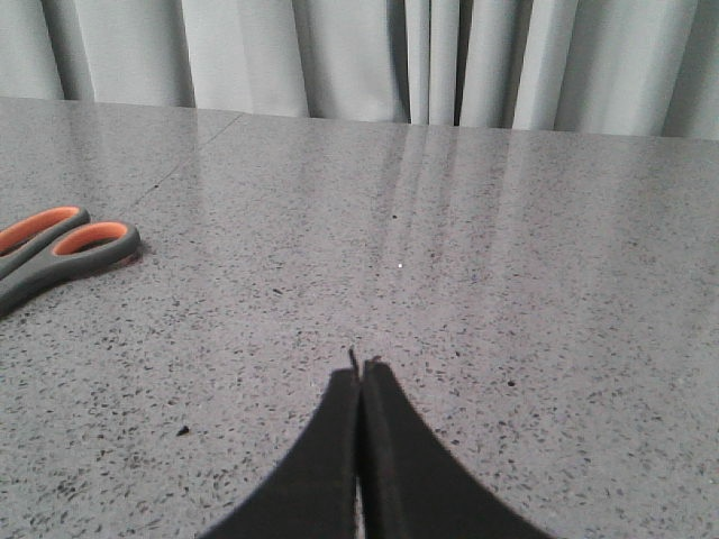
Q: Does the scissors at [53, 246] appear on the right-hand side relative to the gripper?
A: No
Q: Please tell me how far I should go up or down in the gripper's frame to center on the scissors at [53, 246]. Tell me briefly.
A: Go 2.8 cm down.
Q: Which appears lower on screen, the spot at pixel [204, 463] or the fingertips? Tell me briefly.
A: The spot at pixel [204, 463] is lower in the photo.
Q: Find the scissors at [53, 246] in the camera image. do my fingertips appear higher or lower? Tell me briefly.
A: The fingertips are lower in the camera image.
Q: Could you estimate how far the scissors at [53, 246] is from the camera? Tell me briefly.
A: The scissors at [53, 246] sit about 29.9 cm away.
